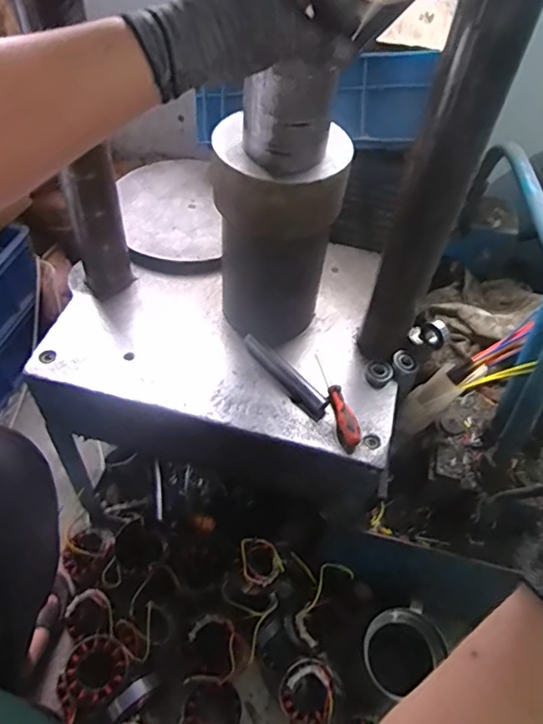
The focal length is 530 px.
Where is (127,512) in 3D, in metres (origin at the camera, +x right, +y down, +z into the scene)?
(-0.267, 0.278, 0.988)

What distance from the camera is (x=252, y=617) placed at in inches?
33.08

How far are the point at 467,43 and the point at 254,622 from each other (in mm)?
798

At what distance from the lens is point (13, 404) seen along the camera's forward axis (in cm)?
116.9

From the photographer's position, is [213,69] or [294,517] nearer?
[213,69]

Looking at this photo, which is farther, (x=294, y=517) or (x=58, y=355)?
(x=294, y=517)

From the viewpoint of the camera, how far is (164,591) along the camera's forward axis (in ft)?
2.812

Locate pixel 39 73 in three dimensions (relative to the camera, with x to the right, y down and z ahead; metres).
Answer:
(-0.137, -0.171, 0.316)

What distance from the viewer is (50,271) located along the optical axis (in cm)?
116.6

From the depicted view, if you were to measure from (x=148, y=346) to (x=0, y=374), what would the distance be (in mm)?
565

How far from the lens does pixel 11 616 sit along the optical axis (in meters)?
0.553

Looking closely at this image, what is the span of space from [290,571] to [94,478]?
1.389 feet

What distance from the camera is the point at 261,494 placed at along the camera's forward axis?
90.7 cm

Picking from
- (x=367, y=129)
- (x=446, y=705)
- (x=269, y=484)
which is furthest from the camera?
(x=269, y=484)

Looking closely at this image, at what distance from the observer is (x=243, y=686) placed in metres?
0.867

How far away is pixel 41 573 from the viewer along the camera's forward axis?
2.035ft

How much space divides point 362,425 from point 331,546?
288 millimetres

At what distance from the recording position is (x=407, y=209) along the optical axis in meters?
0.550

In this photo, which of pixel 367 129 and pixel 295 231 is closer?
pixel 295 231

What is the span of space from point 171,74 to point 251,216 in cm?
20.5

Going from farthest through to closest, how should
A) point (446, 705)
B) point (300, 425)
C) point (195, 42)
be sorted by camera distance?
point (300, 425) → point (195, 42) → point (446, 705)

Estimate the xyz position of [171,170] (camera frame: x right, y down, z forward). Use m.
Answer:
(-0.176, -0.336, 0.940)

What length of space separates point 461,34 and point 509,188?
767 mm
